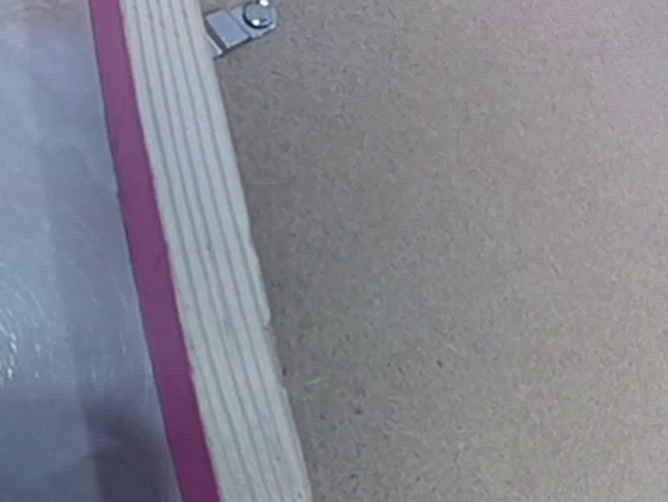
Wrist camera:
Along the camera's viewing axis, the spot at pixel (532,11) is 0.166m out.
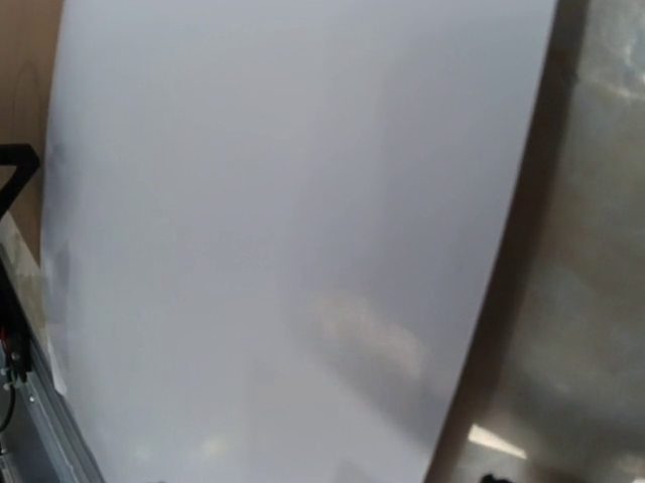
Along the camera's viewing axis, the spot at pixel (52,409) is 0.414m out.
